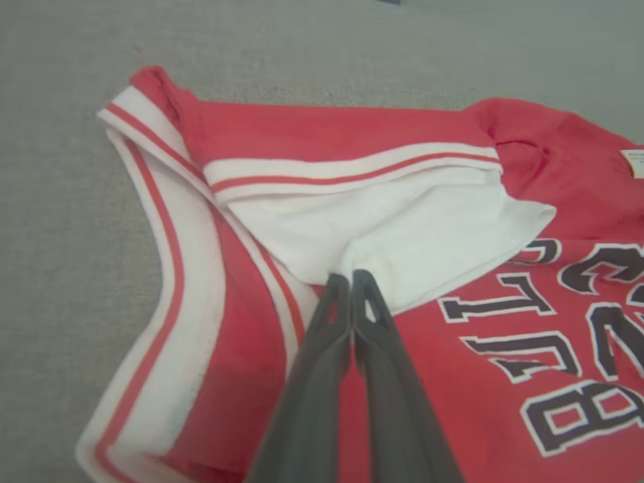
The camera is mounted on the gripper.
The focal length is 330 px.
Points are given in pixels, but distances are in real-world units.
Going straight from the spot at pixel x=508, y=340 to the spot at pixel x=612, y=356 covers seven centimetres.
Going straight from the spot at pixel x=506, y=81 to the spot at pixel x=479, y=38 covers six centimetres.
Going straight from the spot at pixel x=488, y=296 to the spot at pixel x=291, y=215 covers nine centimetres.
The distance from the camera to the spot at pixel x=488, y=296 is fourteen centimetres.
